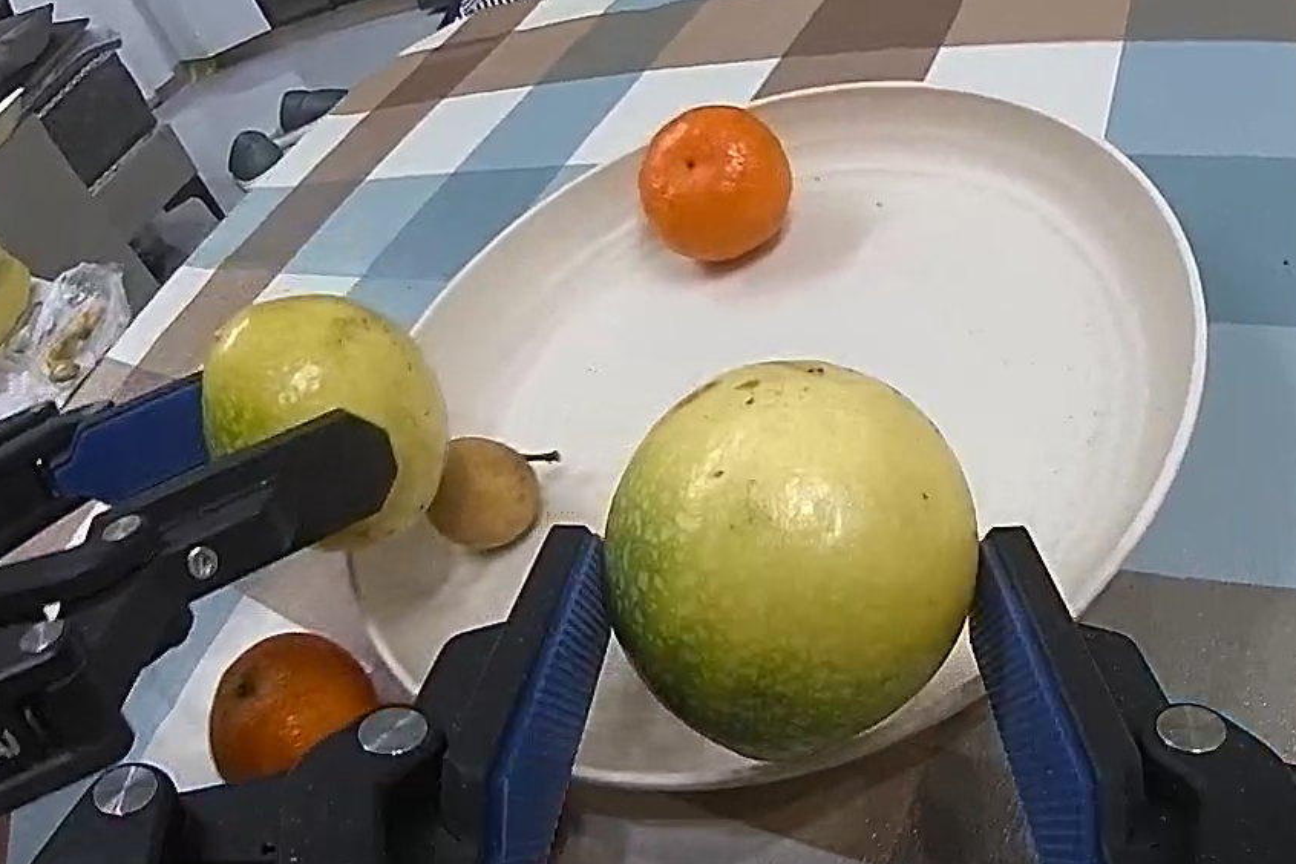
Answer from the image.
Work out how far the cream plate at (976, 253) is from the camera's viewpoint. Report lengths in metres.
0.268 metres

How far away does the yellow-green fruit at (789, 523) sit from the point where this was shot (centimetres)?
11.1 centimetres

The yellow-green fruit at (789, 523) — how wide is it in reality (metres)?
0.051 metres

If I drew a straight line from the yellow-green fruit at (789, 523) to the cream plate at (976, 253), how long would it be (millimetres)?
172 millimetres

